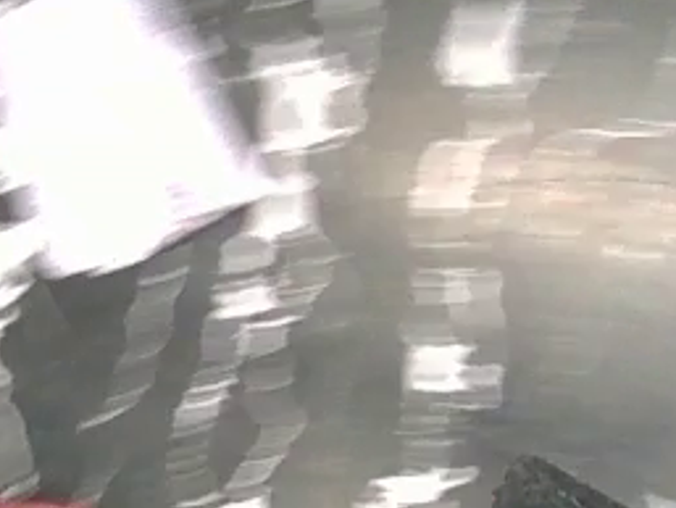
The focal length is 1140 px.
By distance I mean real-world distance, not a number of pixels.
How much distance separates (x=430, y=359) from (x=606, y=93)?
0.097 meters

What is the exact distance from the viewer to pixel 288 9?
0.380m

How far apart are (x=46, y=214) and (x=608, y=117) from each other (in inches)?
7.23

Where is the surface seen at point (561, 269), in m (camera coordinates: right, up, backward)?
(0.067, -0.006, -0.365)

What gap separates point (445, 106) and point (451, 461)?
0.368 feet

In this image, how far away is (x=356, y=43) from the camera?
376 mm

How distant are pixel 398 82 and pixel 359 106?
0.014m

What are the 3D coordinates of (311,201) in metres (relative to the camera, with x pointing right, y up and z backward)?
(-0.010, 0.017, -0.376)

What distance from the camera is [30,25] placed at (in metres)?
0.386

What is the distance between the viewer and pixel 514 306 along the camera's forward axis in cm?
36.7

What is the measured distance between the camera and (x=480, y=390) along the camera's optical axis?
36.7cm

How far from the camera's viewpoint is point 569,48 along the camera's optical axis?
0.367m

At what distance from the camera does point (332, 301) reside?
1.228 feet

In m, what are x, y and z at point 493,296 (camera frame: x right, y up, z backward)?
(0.047, -0.014, -0.368)

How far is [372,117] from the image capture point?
1.229 ft

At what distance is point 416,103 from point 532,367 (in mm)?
90

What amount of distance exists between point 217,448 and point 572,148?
0.486 ft

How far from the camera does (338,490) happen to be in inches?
14.65
